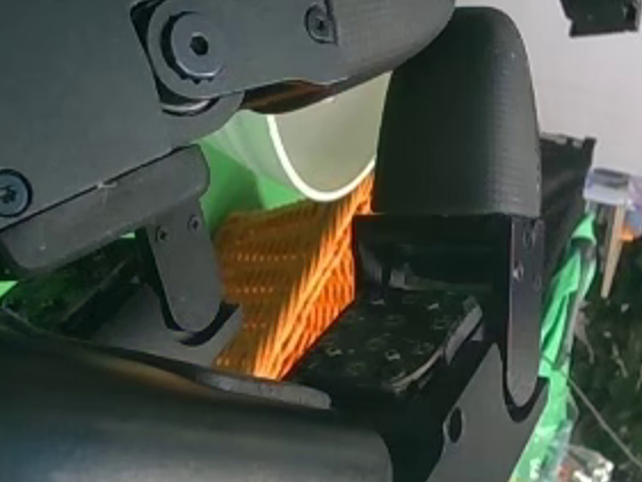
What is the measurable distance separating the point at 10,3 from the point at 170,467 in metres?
0.043

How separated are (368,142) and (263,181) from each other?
130mm

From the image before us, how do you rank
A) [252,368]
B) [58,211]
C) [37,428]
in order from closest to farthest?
[37,428] → [58,211] → [252,368]

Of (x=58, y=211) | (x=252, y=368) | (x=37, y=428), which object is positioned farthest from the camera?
(x=252, y=368)

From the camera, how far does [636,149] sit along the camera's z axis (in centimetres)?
291.8

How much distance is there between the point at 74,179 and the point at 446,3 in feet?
0.213

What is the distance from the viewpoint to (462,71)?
133 mm

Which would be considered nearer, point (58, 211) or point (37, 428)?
point (37, 428)

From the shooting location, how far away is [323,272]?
44.2 cm

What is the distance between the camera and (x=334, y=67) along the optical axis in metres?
0.107

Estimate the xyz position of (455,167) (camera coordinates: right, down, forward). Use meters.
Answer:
(0.020, -0.011, 0.129)

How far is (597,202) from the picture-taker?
4.537 ft

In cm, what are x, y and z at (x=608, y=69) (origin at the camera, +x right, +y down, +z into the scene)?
(92.0, -54.7, 275.6)

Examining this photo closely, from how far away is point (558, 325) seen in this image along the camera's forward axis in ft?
4.027

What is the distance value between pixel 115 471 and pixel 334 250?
39.4cm

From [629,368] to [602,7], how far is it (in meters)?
4.155

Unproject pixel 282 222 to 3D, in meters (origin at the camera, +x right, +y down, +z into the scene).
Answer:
(-0.020, -0.010, 0.488)

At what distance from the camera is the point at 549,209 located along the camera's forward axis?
1.312 meters

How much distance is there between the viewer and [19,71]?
80mm

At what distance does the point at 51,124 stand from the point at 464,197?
0.209 ft

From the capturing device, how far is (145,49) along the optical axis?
0.089m
